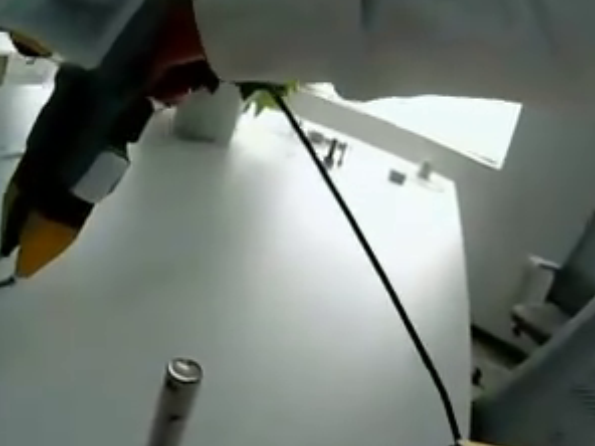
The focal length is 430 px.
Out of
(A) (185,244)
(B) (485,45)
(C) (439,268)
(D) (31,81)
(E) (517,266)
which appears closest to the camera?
(B) (485,45)

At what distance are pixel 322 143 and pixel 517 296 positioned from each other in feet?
5.079

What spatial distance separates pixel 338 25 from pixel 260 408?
212 mm

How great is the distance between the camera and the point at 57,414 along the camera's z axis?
163mm

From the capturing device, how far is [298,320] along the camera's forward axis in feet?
1.072

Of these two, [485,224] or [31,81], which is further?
[31,81]

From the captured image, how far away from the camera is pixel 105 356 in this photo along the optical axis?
0.698 feet

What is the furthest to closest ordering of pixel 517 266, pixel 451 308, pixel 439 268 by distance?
pixel 517 266
pixel 439 268
pixel 451 308

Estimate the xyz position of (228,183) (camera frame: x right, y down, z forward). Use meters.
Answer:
(-0.099, -0.057, 0.611)

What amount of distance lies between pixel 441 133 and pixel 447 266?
1801 millimetres

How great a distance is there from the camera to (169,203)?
1.510 feet

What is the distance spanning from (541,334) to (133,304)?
1404 millimetres

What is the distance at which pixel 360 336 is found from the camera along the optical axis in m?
0.336

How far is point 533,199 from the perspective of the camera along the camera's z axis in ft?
6.729

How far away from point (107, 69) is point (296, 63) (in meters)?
0.102

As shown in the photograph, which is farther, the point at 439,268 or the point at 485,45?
the point at 439,268

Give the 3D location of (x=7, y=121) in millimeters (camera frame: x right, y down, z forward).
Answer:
(-488, -193, 597)

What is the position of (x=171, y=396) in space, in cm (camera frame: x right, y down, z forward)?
(-4.4, 6.3, 13.9)

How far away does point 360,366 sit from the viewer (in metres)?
0.297

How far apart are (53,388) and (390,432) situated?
20.0cm

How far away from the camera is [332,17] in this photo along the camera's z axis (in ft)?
0.677

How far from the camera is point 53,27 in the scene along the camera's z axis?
15.7 centimetres

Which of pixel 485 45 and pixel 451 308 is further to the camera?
pixel 451 308
